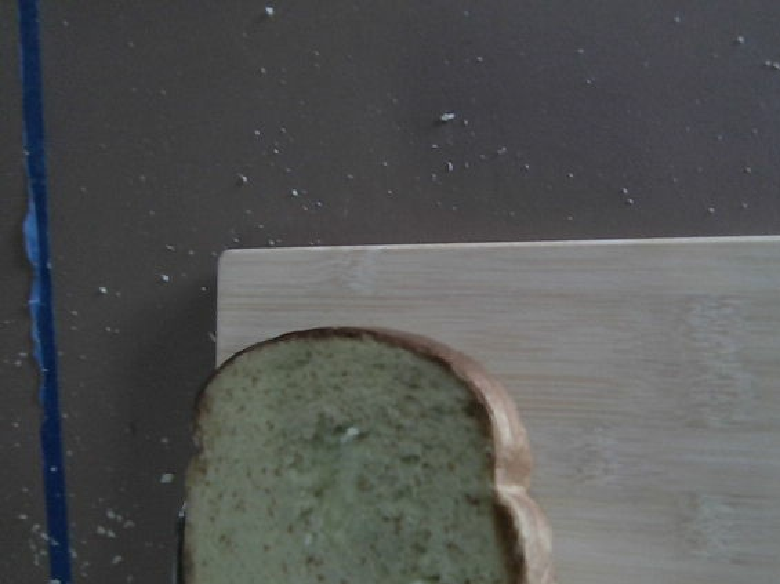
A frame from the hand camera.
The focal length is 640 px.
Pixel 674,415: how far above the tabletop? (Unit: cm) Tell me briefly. Measured up from the tabletop, pixel 674,415 is at 2.1cm.
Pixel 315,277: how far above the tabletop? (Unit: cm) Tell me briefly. Relative to the tabletop, the height of pixel 315,277 is 1.9cm.
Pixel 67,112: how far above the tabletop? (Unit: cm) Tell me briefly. Relative to the tabletop, the height of pixel 67,112 is 0.0cm.
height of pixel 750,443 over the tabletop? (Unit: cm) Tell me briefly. Relative to the tabletop, the height of pixel 750,443 is 2.1cm.
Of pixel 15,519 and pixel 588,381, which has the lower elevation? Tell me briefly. The one that's lower is pixel 15,519.
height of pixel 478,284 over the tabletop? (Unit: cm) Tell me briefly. Measured up from the tabletop, pixel 478,284 is at 1.9cm.
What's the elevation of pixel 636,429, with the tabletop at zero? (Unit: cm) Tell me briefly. Pixel 636,429 is 2.2cm above the tabletop.
